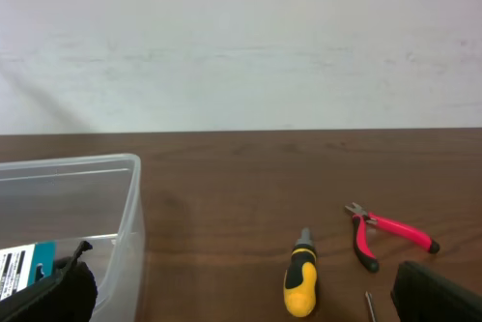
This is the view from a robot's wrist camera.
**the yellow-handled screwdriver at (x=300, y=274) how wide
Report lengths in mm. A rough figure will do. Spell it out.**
Twenty-seven millimetres.

